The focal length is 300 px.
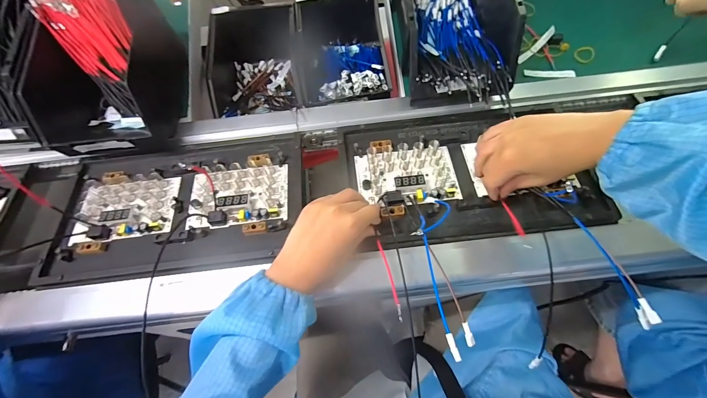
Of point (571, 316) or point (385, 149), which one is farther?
point (571, 316)

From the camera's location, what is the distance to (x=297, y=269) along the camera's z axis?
0.993 ft

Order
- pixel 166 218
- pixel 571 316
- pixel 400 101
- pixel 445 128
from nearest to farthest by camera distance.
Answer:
pixel 166 218 → pixel 445 128 → pixel 400 101 → pixel 571 316

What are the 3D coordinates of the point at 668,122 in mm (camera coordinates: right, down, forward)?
(247, -60, 236)

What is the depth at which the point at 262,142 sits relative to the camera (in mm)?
471

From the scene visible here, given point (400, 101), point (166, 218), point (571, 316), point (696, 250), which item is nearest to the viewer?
point (696, 250)

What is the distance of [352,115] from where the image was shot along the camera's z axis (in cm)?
49.1

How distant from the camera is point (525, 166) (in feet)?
1.040

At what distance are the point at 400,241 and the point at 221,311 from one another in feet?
0.681

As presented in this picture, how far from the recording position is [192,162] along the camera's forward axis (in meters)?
0.444

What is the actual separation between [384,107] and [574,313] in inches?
37.77

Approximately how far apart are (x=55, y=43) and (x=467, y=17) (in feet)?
2.111

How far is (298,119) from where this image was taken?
0.480 meters

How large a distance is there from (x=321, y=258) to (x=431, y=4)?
48.0 cm

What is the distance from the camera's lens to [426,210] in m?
0.391

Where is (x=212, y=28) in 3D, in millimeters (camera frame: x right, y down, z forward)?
(-258, -312, 551)

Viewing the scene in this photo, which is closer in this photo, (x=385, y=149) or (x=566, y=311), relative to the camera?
(x=385, y=149)

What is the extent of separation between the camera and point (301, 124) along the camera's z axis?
0.479 m

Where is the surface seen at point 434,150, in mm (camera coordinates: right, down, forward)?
(115, -68, 429)

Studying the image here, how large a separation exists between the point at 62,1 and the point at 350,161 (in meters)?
0.467

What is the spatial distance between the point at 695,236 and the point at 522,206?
158 millimetres

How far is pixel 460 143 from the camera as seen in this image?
0.447 m
